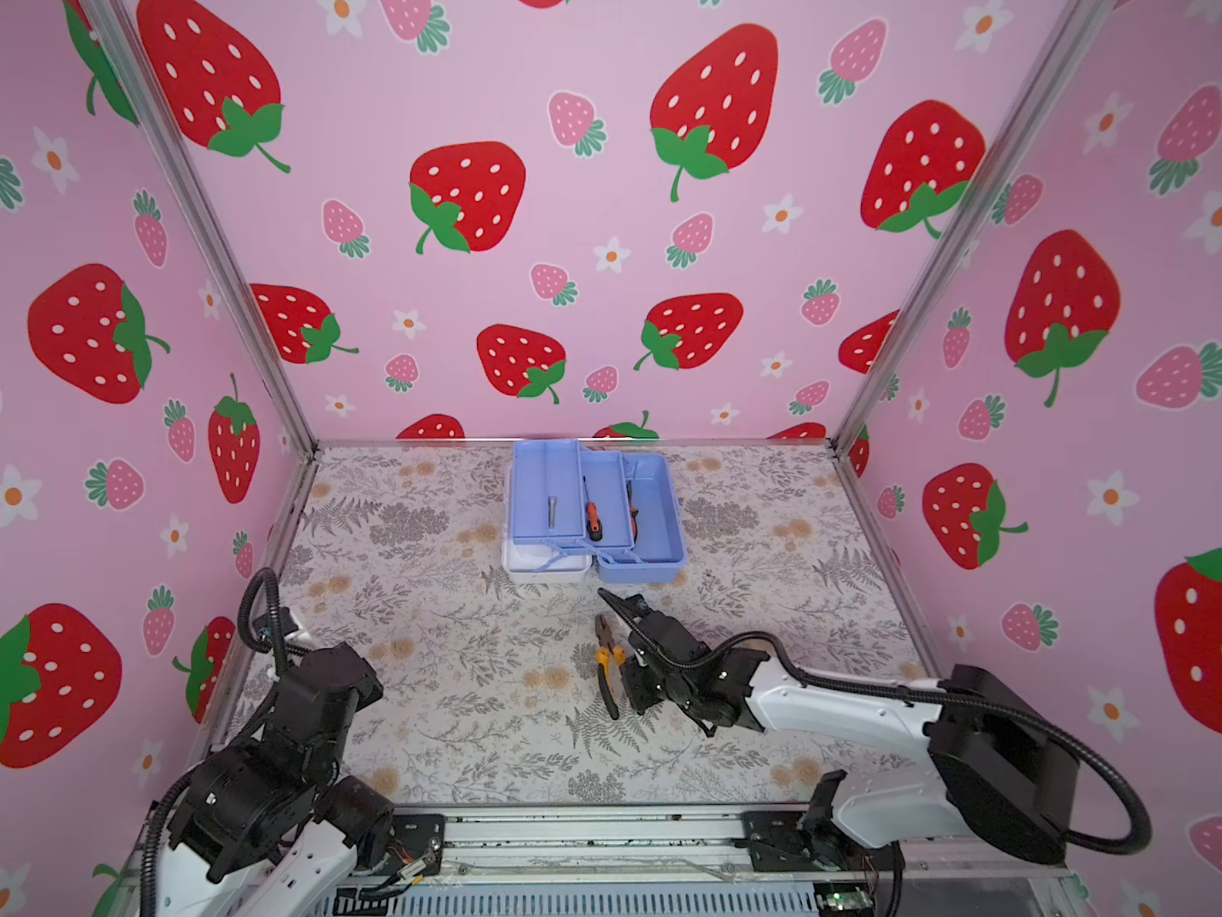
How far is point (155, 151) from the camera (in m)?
0.789
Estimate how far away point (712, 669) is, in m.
0.653
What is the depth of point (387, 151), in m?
0.830
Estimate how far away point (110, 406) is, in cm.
71.0
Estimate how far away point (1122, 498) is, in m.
0.661
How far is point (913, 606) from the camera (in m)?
1.044
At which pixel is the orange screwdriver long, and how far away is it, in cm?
(593, 518), 99.9 cm
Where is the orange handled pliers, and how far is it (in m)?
(635, 513), 1.108 m
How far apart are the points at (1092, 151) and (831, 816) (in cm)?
87.7
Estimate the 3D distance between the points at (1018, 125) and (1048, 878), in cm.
101.5
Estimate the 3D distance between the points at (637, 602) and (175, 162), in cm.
90.9
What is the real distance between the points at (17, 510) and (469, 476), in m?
0.717
